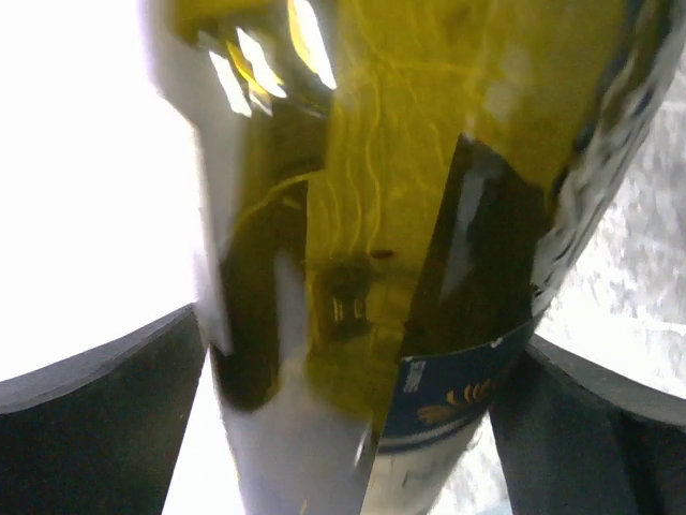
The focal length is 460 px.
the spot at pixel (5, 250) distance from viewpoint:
53.4 centimetres
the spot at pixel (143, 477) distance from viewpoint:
10.6 centimetres
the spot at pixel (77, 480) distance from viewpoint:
8.2 centimetres
